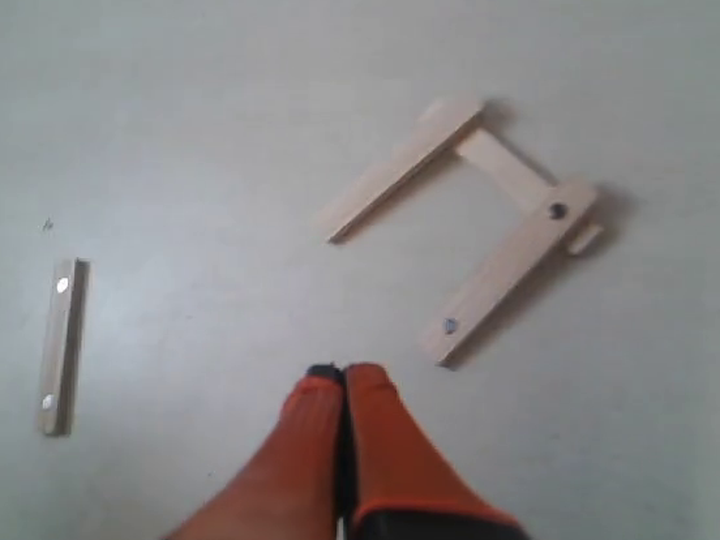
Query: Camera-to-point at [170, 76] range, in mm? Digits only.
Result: 450
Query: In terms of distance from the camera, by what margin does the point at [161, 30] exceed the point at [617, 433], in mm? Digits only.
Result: 188
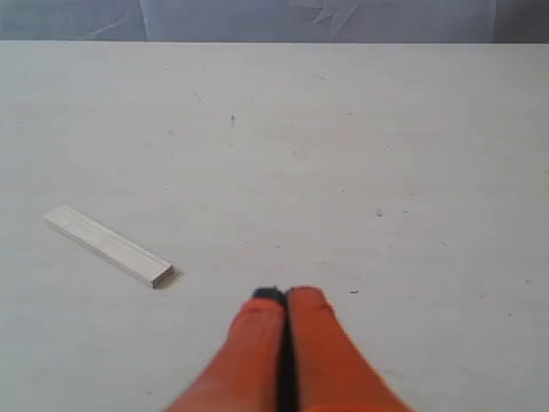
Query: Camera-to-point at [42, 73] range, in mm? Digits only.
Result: 628
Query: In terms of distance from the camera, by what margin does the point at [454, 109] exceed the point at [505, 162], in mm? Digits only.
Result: 72
